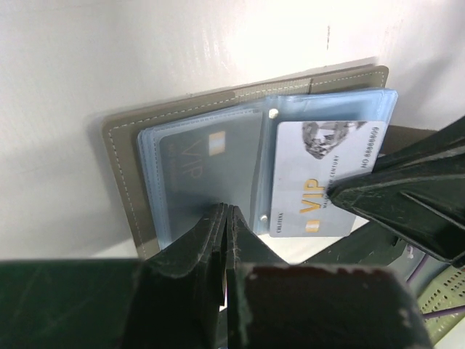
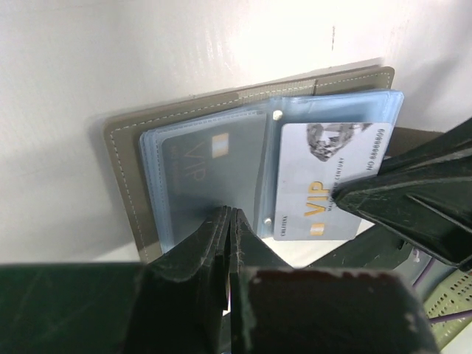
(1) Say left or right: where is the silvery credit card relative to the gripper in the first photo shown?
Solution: right
